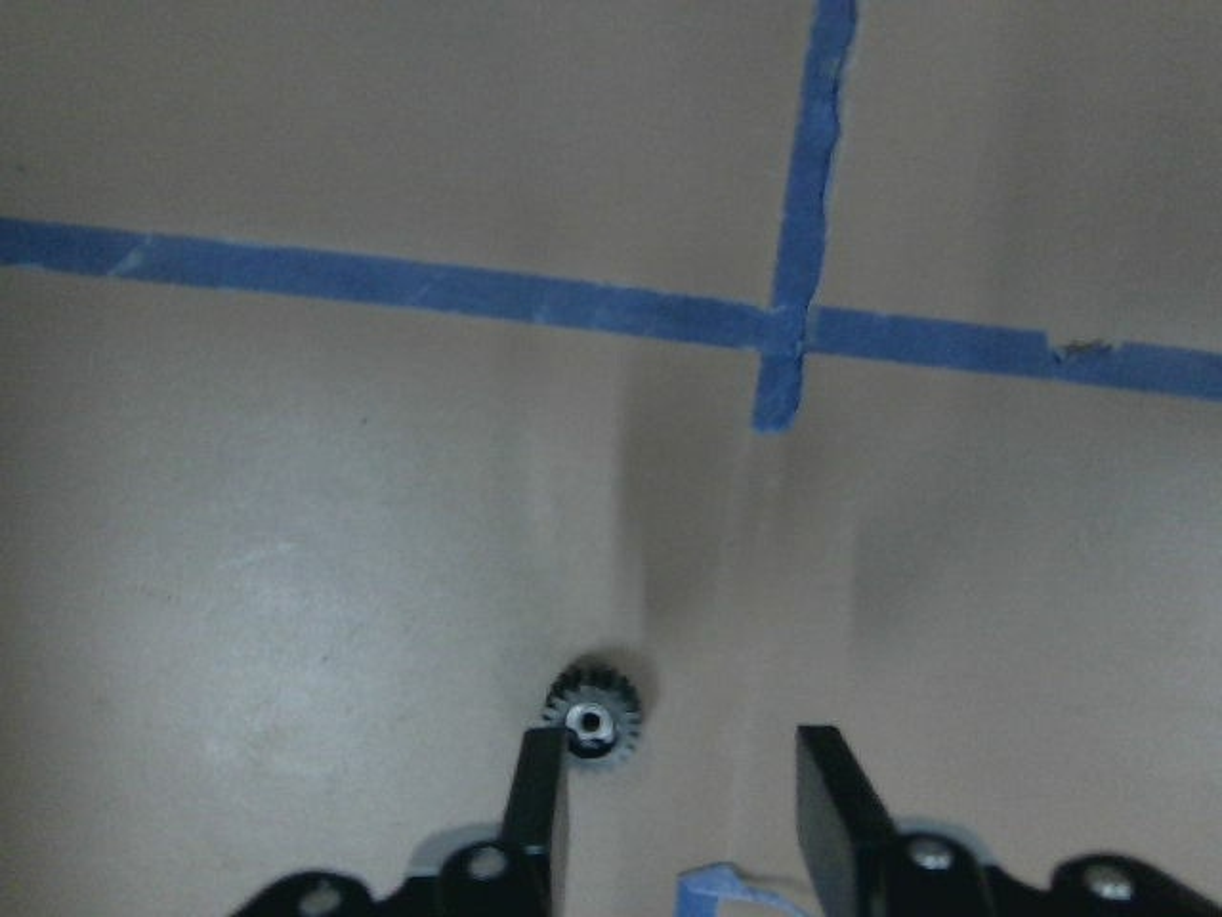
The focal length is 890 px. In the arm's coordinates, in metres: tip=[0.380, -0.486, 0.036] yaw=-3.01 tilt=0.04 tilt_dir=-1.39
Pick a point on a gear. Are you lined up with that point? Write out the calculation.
Gear: pixel (592, 702)
Going straight down, the gripper lands at: (668, 701)
Gap right in the image ≈ -0.017 m
Gap up in the image ≈ 0.001 m
Image right, in the arm's axes = (cos(yaw), sin(yaw)) = (cos(-3.01), sin(-3.01)) = (-0.991, -0.131)
Image up, in the arm's axes = (-sin(yaw), cos(yaw)) = (0.131, -0.991)
Move = gap right × image right + gap up × image up = -0.017 × (-0.991, -0.131) + 0.001 × (0.131, -0.991) = (0.017, 0.001) m
New position = tip + move = (0.380, -0.486) + (0.017, 0.001) = (0.397, -0.485) m
Distance to move = √(0.017² + 0.001²) = 0.017 m
Lined up (within 0.02 m)? 0.017 < 0.02, so yes
